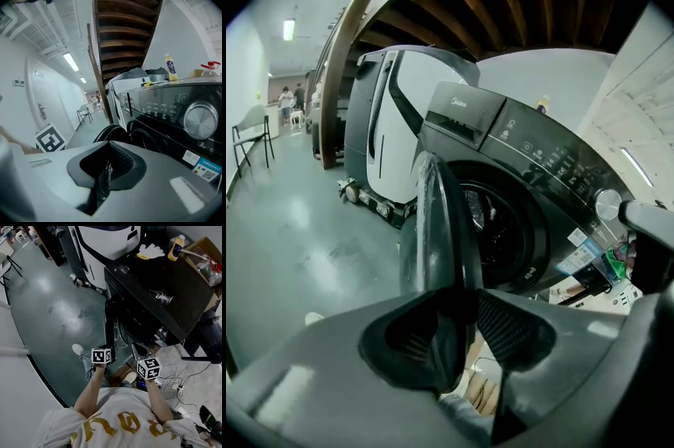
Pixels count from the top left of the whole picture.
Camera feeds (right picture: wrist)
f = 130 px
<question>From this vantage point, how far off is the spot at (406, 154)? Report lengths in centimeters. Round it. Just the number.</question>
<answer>54</answer>
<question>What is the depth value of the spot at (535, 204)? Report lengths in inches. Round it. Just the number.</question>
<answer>10</answer>
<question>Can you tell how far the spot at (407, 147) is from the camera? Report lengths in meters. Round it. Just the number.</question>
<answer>0.53</answer>
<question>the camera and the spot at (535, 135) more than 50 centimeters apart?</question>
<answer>No</answer>
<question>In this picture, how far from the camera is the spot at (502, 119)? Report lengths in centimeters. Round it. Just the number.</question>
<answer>21</answer>
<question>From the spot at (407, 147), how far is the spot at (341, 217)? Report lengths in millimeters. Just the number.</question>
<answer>680</answer>
